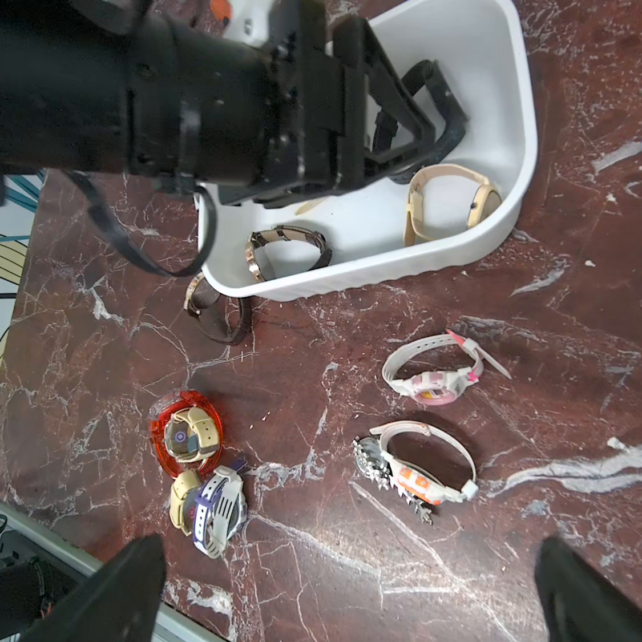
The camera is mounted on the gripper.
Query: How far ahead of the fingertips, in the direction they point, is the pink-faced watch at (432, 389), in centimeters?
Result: 15.1 centimeters.
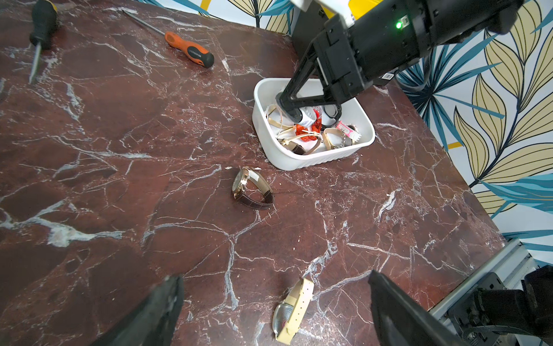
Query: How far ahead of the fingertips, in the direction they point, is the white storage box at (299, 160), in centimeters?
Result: 22.5 centimeters.
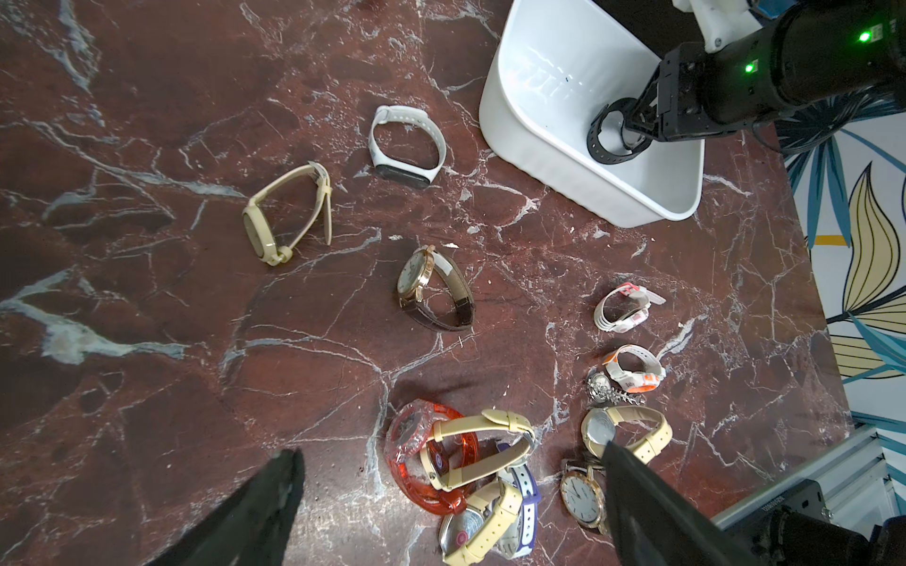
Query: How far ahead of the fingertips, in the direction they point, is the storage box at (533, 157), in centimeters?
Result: 24.1 centimeters.
